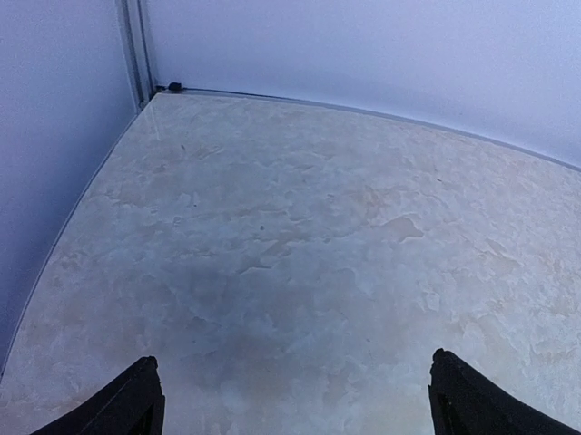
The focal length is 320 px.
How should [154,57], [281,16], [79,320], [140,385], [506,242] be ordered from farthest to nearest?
[154,57]
[281,16]
[506,242]
[79,320]
[140,385]

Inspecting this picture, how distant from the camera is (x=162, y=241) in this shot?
26.8 centimetres

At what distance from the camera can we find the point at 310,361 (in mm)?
216

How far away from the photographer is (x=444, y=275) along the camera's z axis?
0.887 feet

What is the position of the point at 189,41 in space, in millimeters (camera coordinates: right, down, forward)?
(-148, -256, 400)

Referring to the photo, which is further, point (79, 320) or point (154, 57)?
point (154, 57)

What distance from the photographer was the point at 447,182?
35.0cm

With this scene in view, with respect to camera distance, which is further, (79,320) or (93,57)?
(93,57)

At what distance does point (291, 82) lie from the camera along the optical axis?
1.449 ft

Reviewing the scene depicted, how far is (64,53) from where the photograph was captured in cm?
26.3

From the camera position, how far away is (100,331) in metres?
0.211

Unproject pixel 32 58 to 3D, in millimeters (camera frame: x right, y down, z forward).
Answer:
(-258, -159, 217)

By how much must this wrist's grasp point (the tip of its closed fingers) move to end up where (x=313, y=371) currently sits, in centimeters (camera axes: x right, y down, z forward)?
(1.5, 5.9, 11.8)

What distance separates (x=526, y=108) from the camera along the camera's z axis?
1.310 ft

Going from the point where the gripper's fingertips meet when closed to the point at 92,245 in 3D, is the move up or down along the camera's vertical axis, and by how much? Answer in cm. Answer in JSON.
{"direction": "up", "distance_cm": 2.5}

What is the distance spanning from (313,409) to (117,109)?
1.489ft

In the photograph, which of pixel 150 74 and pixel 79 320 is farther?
pixel 150 74

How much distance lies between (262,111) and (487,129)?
362 mm

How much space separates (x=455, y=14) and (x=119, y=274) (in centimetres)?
48.5

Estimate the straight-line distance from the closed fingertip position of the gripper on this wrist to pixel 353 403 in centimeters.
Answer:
13.8

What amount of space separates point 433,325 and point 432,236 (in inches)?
3.72

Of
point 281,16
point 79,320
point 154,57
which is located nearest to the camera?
point 79,320

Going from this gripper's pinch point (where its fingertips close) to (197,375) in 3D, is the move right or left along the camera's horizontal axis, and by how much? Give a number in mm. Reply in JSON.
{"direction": "left", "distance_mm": 68}

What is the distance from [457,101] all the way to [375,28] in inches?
6.75

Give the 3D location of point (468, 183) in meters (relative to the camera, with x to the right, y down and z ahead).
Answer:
(0.219, -0.043, 0.354)

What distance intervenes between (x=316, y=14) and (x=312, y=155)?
19.4cm

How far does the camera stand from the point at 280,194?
314mm
